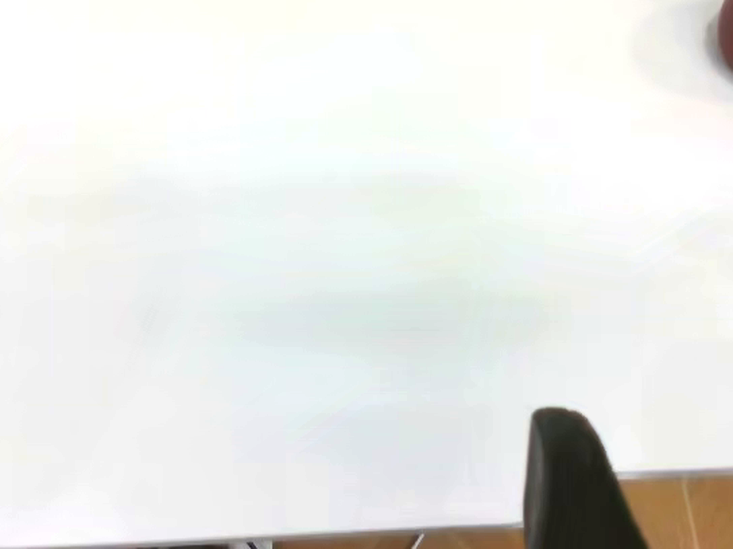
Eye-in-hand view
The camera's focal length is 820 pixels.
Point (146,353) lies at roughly 19 in from the camera.
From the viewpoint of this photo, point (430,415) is 18 in away.
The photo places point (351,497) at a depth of 17 in.
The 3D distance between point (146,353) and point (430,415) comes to 7 in.
